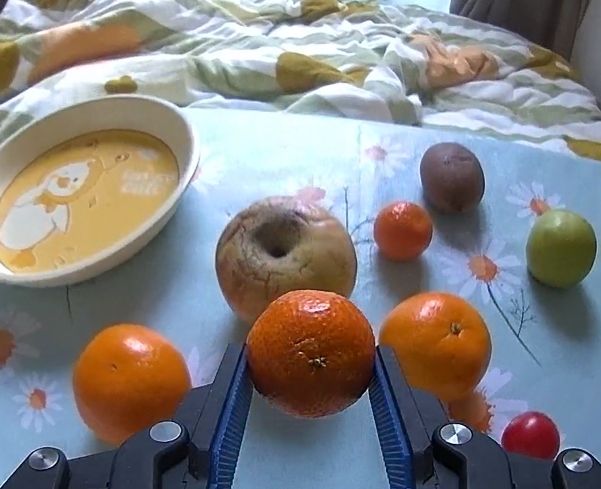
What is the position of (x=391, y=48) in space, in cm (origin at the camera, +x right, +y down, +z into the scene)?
(17.8, -39.1, 75.1)

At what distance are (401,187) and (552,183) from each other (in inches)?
6.08

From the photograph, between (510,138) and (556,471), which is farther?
(510,138)

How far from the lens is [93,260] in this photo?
0.214 meters

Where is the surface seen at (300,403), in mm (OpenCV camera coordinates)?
(0, 40, 101)

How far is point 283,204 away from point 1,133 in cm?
71.8

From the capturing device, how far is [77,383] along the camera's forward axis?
0.162m

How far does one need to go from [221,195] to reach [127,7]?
0.748 m

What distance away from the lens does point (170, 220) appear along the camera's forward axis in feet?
0.932

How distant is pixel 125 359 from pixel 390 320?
0.412 feet

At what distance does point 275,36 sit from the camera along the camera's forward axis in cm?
95.6

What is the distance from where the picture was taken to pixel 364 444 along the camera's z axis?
0.191 m

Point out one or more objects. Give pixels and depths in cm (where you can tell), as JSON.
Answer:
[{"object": "kiwi", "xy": [451, 175], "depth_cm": 27.7}, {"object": "rumpled duvet", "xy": [288, 46]}, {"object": "small mandarin", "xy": [310, 353], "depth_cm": 9.8}, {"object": "large brownish apple", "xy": [286, 255], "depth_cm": 20.1}]

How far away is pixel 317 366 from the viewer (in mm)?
97

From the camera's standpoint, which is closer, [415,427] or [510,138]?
[415,427]

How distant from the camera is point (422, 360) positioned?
0.589 feet

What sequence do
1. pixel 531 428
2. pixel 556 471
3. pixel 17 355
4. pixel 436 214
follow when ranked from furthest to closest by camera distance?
pixel 436 214 > pixel 17 355 > pixel 531 428 > pixel 556 471

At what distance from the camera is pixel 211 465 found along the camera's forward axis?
69 millimetres
